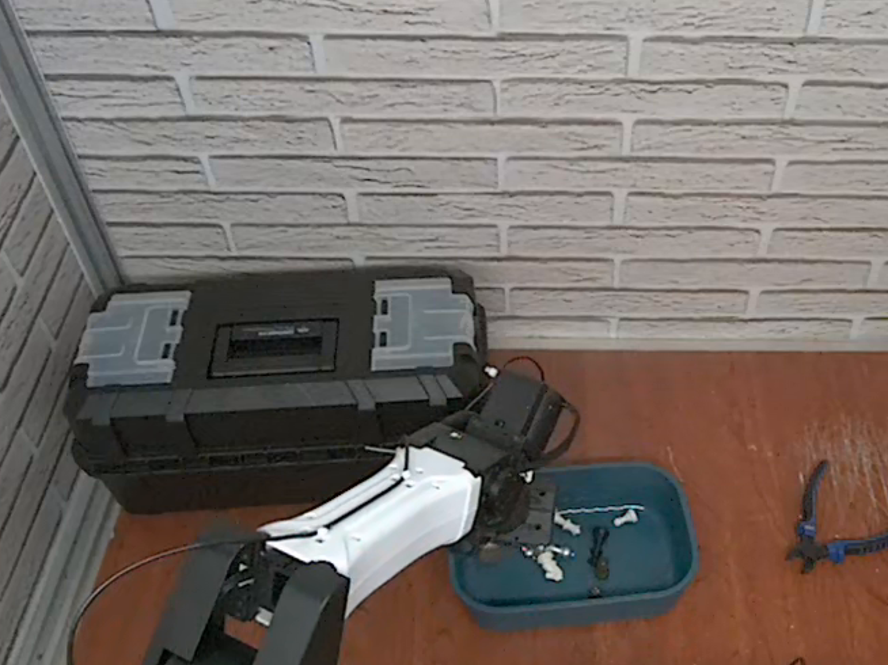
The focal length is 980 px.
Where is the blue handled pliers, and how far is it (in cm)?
(808, 550), 103.2 cm
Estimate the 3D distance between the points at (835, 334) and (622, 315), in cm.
27.8
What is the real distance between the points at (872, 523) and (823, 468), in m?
0.083
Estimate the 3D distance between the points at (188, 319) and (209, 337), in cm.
3.9
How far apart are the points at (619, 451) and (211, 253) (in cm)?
53.5
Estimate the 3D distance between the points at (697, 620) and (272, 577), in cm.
54.1
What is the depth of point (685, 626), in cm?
99.2
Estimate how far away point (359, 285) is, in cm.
102.8
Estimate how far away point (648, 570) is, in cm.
102.6
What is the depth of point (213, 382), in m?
0.953
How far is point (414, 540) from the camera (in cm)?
64.0
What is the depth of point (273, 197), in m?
1.112
